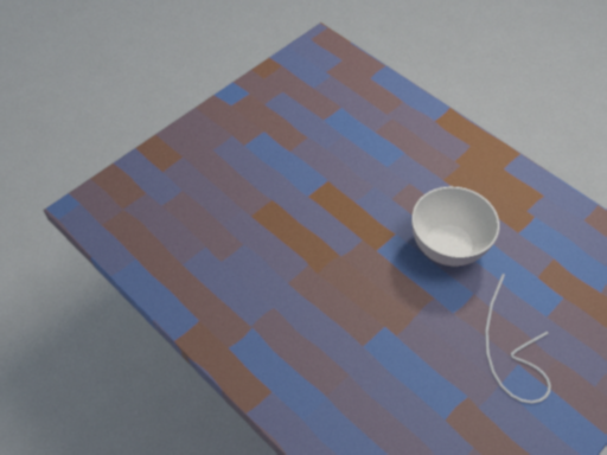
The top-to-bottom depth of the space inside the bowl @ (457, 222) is 6.1 centimetres.
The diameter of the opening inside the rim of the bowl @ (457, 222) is 12.4 centimetres.
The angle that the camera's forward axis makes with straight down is 35 degrees.
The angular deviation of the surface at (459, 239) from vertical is 90 degrees.
